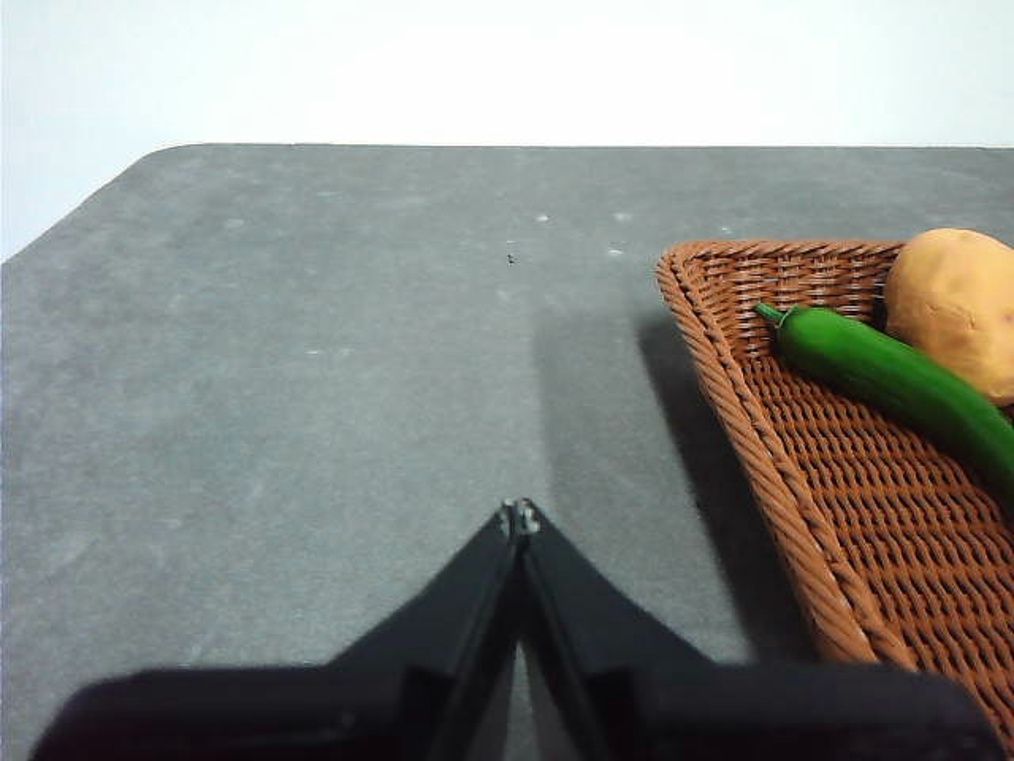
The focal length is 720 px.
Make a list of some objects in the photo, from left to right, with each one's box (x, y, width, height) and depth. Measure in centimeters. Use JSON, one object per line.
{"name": "brown wicker basket", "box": [656, 239, 358, 514], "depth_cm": 26.6}
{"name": "green cucumber", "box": [754, 303, 260, 208], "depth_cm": 33.6}

